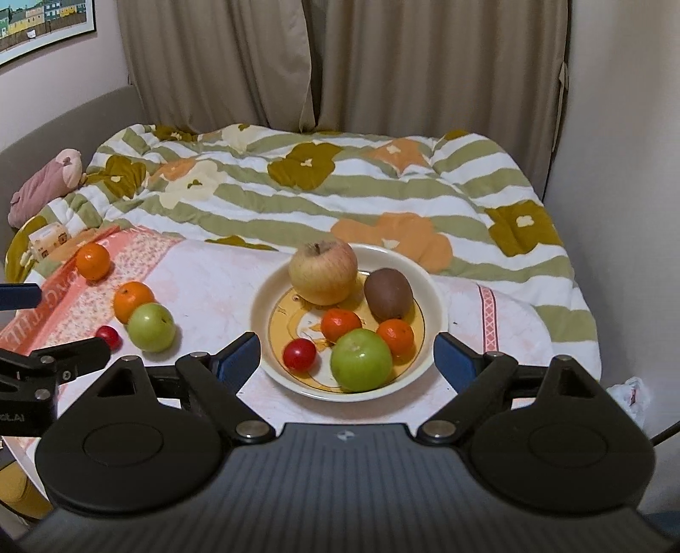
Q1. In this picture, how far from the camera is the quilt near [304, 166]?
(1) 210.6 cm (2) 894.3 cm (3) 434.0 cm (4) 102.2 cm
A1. 4

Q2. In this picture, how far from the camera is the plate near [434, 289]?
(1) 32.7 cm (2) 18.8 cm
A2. 1

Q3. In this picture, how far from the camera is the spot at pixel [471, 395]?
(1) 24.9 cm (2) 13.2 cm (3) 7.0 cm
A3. 3

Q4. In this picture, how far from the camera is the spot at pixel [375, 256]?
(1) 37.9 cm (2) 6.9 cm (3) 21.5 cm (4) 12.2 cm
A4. 1

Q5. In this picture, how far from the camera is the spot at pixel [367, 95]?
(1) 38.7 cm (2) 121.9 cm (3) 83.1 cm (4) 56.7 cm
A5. 2

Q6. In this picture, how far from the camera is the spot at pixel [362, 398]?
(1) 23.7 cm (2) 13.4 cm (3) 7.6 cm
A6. 1

